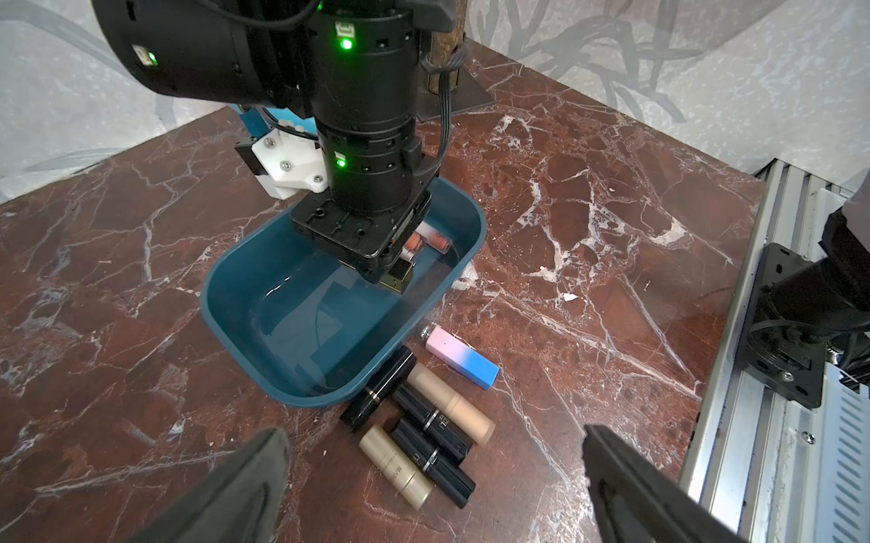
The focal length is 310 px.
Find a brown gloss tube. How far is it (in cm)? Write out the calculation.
Pixel: (445, 398)
Opposite edges: (411, 372), (490, 436)
Apparent span = √((490 - 411)² + (436 - 372)²) = 102 px
True span ≈ 8.3 cm
Depth = focal length · true span / apparent span = 310 · 8.3 / 102 = 25.2 cm
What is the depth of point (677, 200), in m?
0.446
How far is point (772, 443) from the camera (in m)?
0.281
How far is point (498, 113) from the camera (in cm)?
52.5
